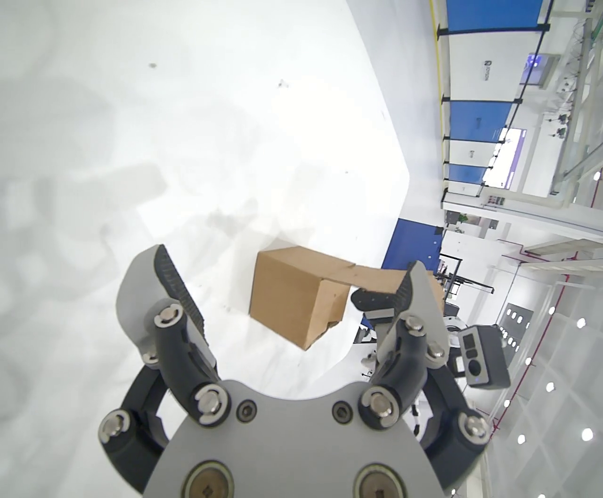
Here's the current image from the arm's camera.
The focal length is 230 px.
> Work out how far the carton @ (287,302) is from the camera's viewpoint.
About 22.9 cm.
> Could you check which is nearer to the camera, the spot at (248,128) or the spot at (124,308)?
The spot at (124,308) is closer.
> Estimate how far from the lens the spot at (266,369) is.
About 34.1 cm.
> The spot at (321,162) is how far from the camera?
It's 28.5 cm away.
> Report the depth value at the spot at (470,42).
238.7 cm or so.
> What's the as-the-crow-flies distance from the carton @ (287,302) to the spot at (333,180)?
About 19.1 cm apart.
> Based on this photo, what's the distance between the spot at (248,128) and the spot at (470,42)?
Just about 389.4 cm.
